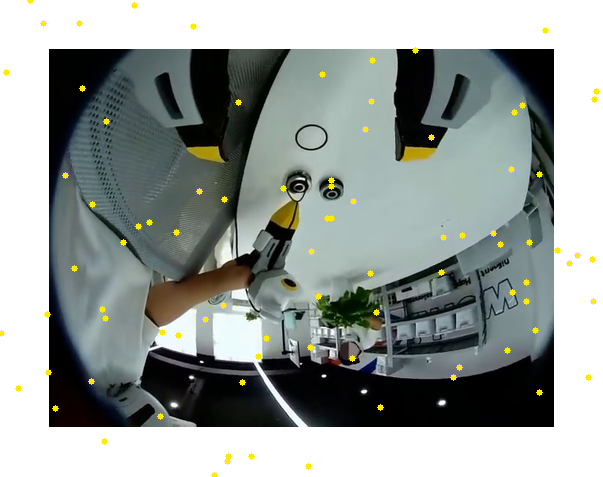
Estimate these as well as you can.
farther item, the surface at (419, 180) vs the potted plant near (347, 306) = the potted plant near (347, 306)
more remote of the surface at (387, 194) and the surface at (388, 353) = the surface at (388, 353)
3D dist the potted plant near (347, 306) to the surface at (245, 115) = 90 cm
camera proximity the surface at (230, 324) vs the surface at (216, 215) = the surface at (216, 215)
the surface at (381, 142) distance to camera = 20 cm
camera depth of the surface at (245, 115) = 17 cm
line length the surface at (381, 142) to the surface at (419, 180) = 13 cm
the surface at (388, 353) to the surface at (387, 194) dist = 271 cm
